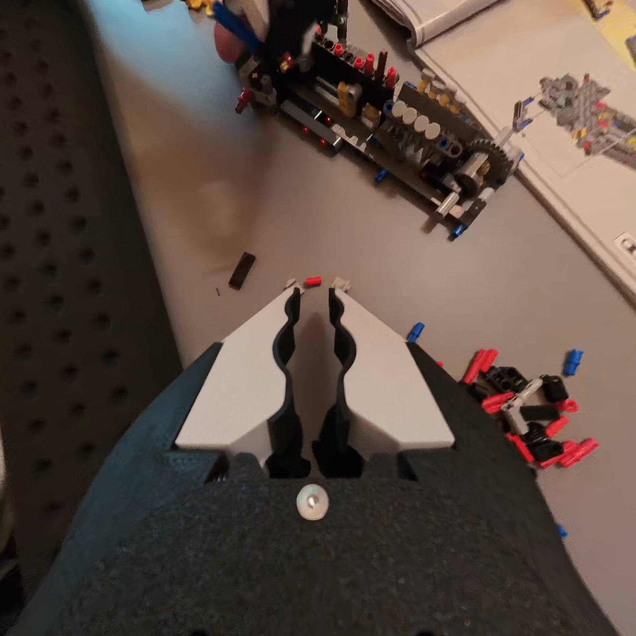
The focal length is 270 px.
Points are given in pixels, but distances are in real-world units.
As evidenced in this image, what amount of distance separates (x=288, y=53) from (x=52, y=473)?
22.3 cm

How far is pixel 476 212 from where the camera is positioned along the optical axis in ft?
0.556

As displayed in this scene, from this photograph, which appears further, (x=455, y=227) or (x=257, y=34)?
(x=455, y=227)

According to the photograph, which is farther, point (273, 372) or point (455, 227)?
point (455, 227)

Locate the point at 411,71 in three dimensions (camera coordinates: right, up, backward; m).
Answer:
(0.071, 0.189, -0.204)

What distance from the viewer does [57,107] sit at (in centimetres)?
18.1

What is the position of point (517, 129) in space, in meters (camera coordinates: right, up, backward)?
(0.141, 0.133, -0.188)

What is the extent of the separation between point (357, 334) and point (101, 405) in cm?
14.6

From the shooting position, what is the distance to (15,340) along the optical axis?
0.500 ft

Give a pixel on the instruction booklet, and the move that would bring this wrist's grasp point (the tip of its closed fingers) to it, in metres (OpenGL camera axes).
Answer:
[568, 155], offset (0.173, 0.097, -0.032)

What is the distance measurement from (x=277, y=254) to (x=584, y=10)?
0.300m

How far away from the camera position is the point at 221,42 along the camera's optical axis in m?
0.193

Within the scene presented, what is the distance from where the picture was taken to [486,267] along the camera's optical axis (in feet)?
0.573

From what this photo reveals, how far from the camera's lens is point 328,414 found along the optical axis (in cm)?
16.1

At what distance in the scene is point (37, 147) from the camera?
17.5 cm

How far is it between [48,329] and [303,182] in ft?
0.593

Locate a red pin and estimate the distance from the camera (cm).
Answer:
[313, 281], 17.1 cm

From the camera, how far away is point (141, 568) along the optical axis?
0.042 m

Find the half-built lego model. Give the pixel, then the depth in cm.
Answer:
(378, 120), 18.5 cm

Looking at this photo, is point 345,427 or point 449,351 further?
point 449,351
